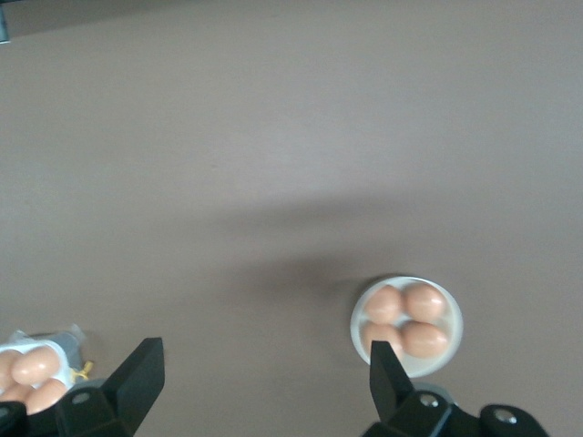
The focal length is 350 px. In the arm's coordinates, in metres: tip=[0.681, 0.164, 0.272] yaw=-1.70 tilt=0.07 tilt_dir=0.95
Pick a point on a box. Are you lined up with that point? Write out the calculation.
Box: pixel (70, 345)
Spot straight below the gripper: (296, 248)
Offset right in the picture: about -0.293 m
Offset up in the picture: about -0.122 m
Picture right, in the arm's axes = (cos(yaw), sin(yaw)) = (cos(-1.70), sin(-1.70)) = (-0.129, -0.992)
Picture up, in the arm's axes = (-sin(yaw), cos(yaw)) = (0.992, -0.129)
Move = offset right * picture right + offset up * picture up = -0.293 * (-0.129, -0.992) + (-0.122) * (0.992, -0.129) = (-0.083, 0.306) m
New position = tip + move = (0.681, 0.164) + (-0.083, 0.306) = (0.598, 0.470) m
Length of the move = sqrt((-0.083)^2 + 0.306^2) = 0.317 m
Lined up (within 0.02 m)? 0.317 >= 0.02, so no
